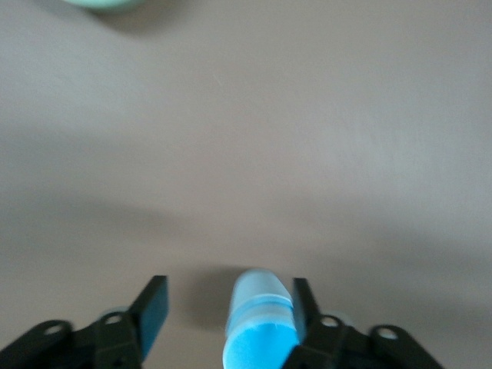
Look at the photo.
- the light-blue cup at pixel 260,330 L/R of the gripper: right
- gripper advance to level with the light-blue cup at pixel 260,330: 2.2 in
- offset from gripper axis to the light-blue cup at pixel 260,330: right by 0.8 in and down by 2.0 in
